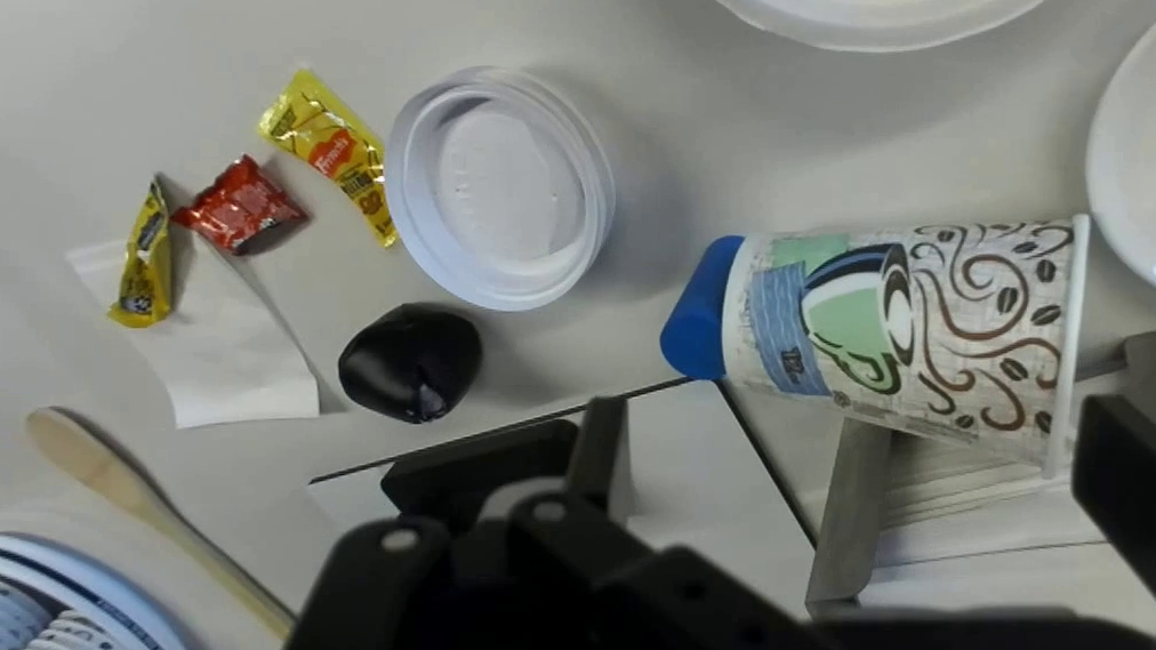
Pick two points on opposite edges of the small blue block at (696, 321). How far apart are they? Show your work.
Real size ≈ 5.1 cm
Edges: (690, 377), (706, 249)
Size in pixels = √((706 - 690)² + (377 - 249)²) = 129 px
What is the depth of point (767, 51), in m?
0.301
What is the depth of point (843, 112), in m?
0.307
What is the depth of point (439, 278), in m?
0.348
